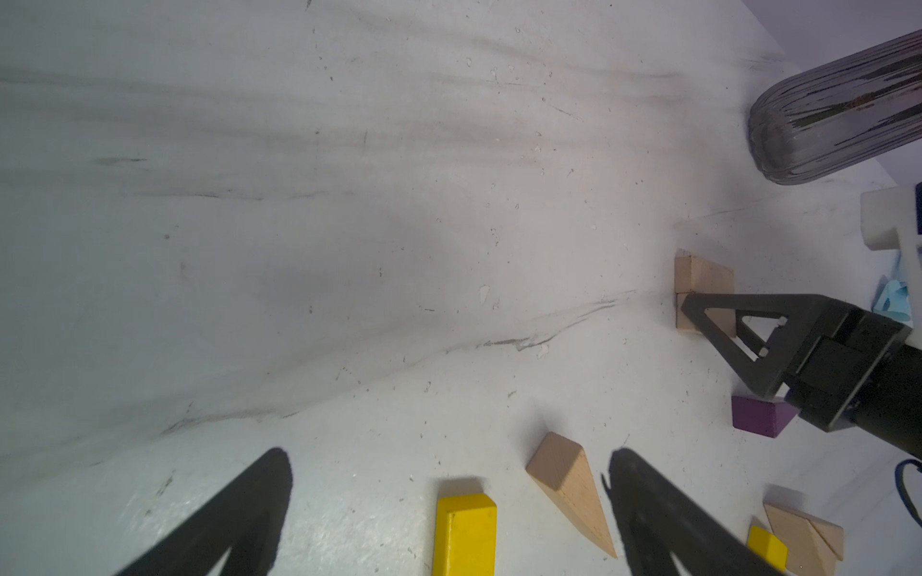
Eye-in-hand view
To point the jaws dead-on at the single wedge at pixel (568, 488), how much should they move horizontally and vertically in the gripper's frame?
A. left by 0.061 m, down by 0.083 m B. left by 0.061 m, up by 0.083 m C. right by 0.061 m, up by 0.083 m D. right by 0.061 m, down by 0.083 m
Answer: D.
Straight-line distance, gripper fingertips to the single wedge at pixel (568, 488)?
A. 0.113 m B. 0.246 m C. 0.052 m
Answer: A.
